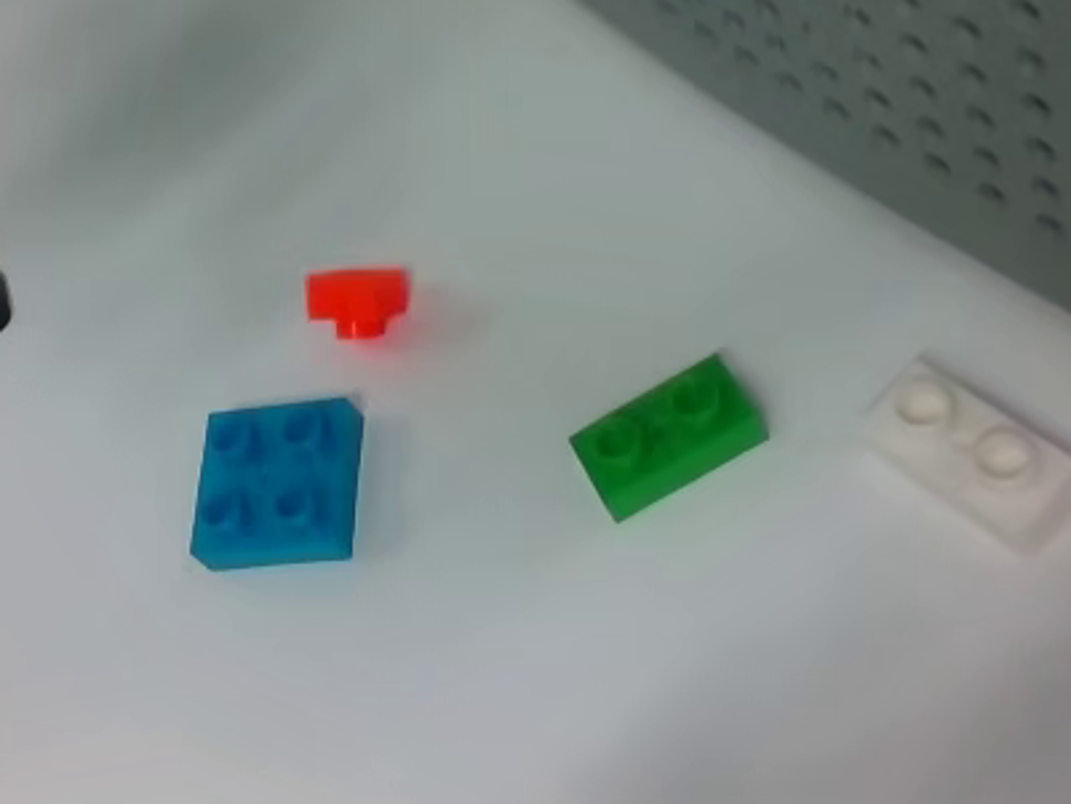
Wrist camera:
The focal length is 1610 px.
Prompt: Would a gripper nudging the small red block at pixel column 361, row 300 straight to the image's closest side edge push it right or left?
A. right
B. left
Response: B. left

Prompt: If I exchange the positions of the white block at pixel column 960, row 447 and the blue block at pixel column 279, row 479, which way does the white block at pixel column 960, row 447 travel in this photo, left or right?
A. left
B. right
Response: A. left

Prompt: In this photo, which way should my eyes move to go from the white block at pixel column 960, row 447 to the blue block at pixel column 279, row 479, right or left?
A. left
B. right
Response: A. left

